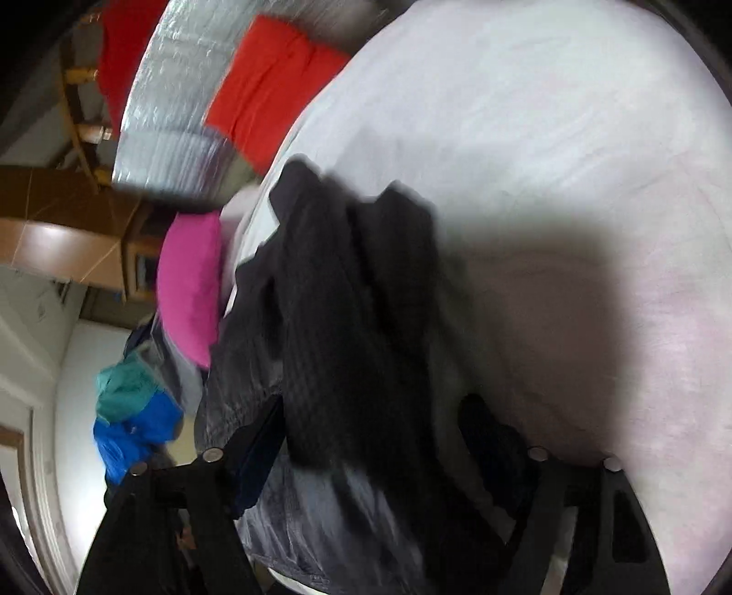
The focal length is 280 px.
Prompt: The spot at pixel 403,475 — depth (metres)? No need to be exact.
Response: Depth: 0.08 m.

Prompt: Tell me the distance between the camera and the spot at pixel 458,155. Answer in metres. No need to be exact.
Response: About 0.12 m.

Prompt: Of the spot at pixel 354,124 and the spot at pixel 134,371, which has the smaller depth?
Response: The spot at pixel 354,124 is the nearer one.

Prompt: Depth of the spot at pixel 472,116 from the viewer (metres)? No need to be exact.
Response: It's about 0.12 m away.

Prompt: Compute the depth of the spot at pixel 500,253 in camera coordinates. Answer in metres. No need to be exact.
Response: I'd say 0.10 m.

